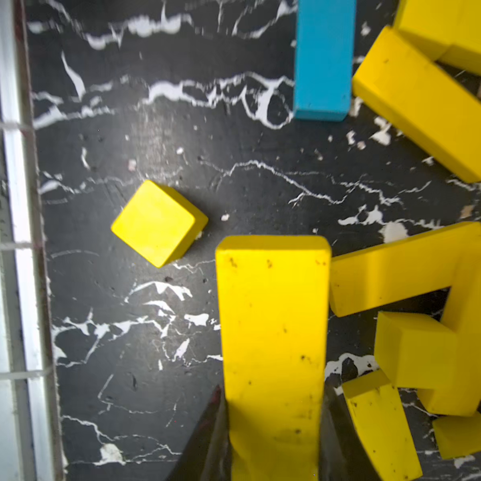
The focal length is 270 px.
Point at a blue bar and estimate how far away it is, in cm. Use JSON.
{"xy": [325, 17], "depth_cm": 13.6}
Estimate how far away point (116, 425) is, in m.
0.168
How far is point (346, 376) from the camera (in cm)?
17.1
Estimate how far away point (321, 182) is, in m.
0.160
